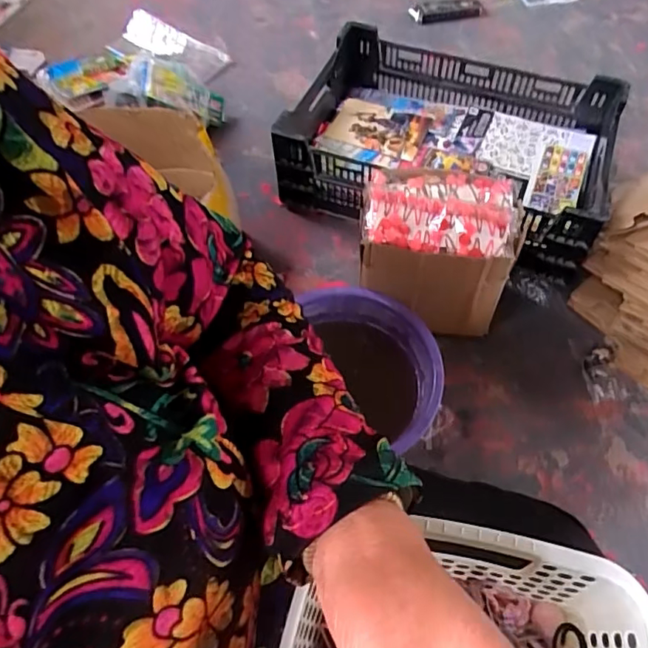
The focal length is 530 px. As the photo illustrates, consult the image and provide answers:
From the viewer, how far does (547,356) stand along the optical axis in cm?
89.8

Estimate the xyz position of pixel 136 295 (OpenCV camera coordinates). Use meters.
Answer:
(-0.072, -0.011, 0.210)

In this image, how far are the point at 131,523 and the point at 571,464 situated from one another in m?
0.755

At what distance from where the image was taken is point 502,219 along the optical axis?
0.770 m

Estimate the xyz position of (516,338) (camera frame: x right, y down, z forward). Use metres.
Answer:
(0.346, 0.025, 0.931)

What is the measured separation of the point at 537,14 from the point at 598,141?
688 millimetres

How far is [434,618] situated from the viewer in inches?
7.63

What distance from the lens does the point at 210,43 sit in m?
1.432

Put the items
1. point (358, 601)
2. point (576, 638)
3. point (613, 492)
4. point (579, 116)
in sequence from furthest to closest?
1. point (579, 116)
2. point (613, 492)
3. point (576, 638)
4. point (358, 601)

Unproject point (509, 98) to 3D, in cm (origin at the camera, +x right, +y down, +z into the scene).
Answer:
(40.0, -48.5, 111.6)

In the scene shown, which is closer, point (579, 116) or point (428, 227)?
point (428, 227)

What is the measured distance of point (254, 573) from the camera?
258mm

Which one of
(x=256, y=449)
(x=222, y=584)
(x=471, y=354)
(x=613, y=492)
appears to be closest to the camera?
(x=222, y=584)

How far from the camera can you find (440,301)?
860 mm

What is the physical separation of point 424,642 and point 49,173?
20.5 cm

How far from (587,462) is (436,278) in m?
0.365

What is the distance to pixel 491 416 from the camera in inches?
34.46

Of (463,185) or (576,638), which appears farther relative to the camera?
(463,185)

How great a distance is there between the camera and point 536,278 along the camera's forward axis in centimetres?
98.2

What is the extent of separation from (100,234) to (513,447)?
0.738 meters

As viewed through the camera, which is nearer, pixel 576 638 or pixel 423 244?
pixel 576 638

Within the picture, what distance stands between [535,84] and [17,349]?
114.9 cm

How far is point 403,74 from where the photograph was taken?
3.753 feet
